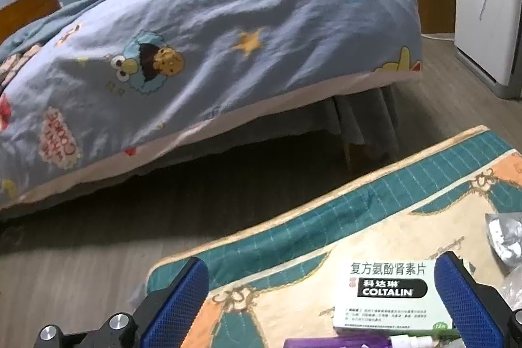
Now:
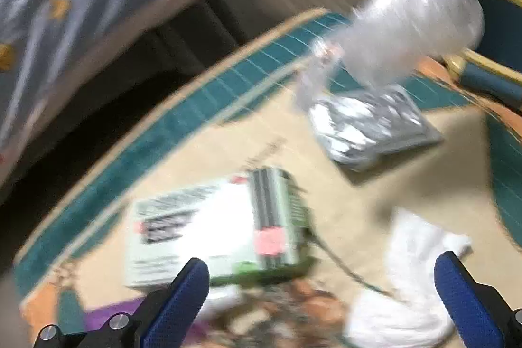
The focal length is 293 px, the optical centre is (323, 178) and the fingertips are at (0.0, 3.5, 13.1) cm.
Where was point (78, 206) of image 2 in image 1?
[267, 244]
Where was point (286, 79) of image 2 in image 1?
[463, 188]
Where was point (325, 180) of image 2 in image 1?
[489, 273]
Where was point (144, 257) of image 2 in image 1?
[357, 306]
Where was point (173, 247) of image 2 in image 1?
[385, 304]
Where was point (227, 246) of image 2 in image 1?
[429, 310]
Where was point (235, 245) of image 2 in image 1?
[436, 310]
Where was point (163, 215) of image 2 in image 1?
[378, 277]
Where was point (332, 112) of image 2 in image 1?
[502, 227]
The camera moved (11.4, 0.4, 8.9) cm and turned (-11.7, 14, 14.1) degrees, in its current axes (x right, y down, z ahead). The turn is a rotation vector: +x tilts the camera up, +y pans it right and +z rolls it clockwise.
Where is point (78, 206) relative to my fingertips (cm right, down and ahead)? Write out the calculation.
Same point in image 1: (267, 244)
Lens distortion: too large to triangulate
Estimated depth ≈ 20.9 cm
Right of the camera ≈ -23.8 cm
Down from the camera ≈ 2.7 cm
Offset = (right, down, depth) − fingertips = (-23.8, 2.7, 20.9) − (0.0, 3.5, 13.1) = (-23.8, -0.8, 7.8) cm
Would the fingertips close on that exact spot? no
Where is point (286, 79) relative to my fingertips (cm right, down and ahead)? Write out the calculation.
Same point in image 1: (463, 188)
Lens distortion: too large to triangulate
Estimated depth ≈ 26.8 cm
Right of the camera ≈ -3.5 cm
Down from the camera ≈ -9.5 cm
Offset = (right, down, depth) − fingertips = (-3.5, -9.5, 26.8) − (0.0, 3.5, 13.1) = (-3.5, -13.0, 13.7) cm
Would the fingertips close on that exact spot? no
